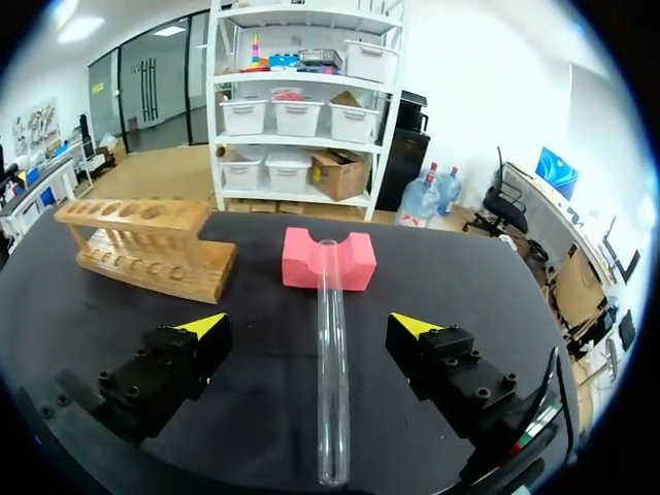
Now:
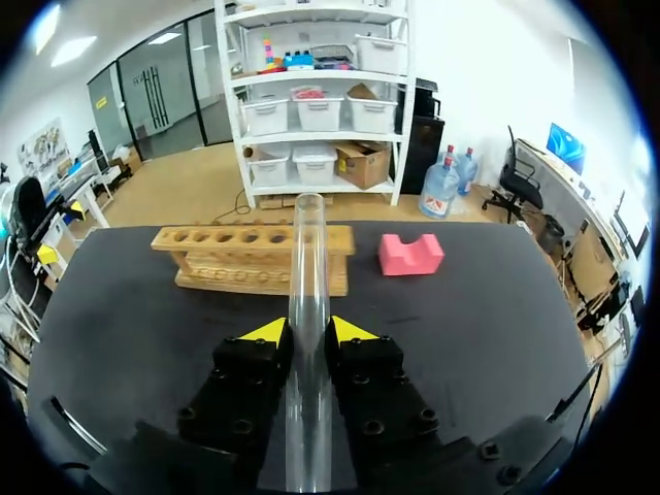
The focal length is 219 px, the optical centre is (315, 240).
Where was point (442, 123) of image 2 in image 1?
[428, 138]
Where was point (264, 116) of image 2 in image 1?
[241, 115]
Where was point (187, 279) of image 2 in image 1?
[83, 259]
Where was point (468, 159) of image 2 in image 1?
[452, 178]
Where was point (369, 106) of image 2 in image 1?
[349, 113]
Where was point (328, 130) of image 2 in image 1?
[304, 135]
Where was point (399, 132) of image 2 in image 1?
[379, 143]
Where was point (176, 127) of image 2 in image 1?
[167, 123]
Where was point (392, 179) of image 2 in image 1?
[368, 193]
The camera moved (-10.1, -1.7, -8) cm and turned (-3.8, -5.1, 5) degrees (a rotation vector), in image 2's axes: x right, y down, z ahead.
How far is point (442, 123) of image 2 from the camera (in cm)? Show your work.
Same point in image 1: (428, 138)
Lens distortion: too large to triangulate
Estimated depth ≈ 127.8 cm
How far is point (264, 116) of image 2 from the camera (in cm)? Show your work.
Same point in image 1: (241, 115)
Lens distortion: too large to triangulate
Estimated depth ≈ 117.3 cm
